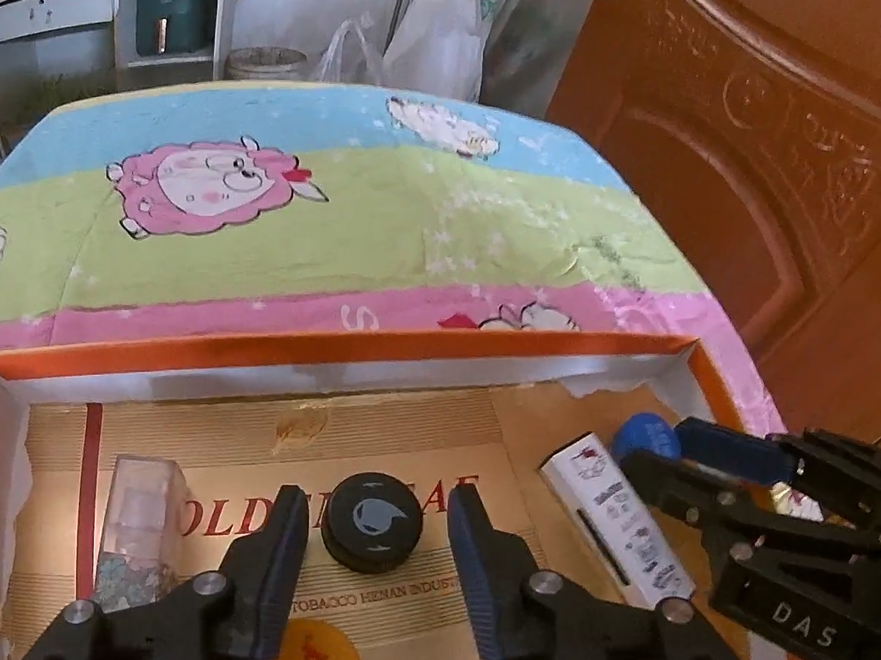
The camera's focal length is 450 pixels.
- how wide the black cap at (x=371, y=525) is?
- approx. 28 mm
- How much distance separates the camera from the black cap at (x=371, y=525)?
- approx. 123 mm
